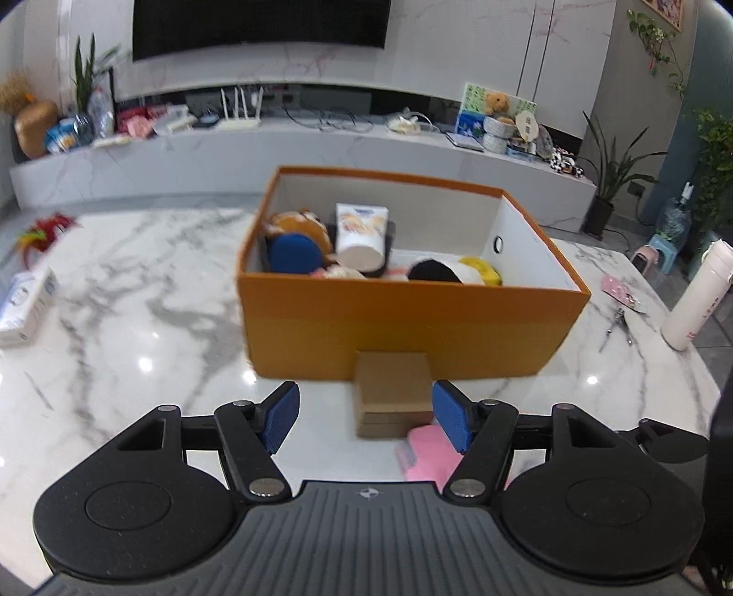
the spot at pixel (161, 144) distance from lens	47.8 inches.
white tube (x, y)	(360, 233)
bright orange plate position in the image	Can't see any bright orange plate.
